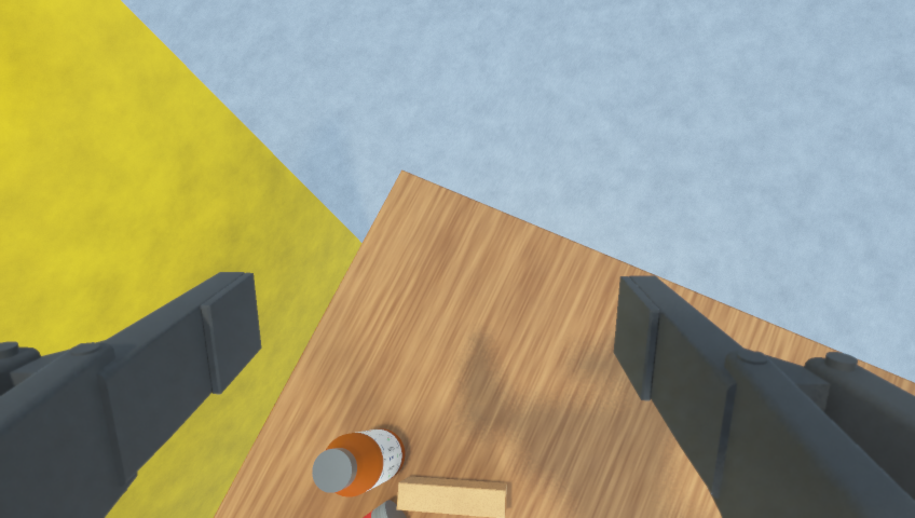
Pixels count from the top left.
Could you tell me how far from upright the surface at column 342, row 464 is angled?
90 degrees
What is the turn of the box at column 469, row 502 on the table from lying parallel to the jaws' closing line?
2 degrees
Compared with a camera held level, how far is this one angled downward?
73 degrees
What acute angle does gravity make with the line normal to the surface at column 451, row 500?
0 degrees
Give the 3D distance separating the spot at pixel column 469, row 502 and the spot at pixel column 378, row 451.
9.4 cm
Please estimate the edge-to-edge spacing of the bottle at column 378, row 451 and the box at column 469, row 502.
1.0 cm
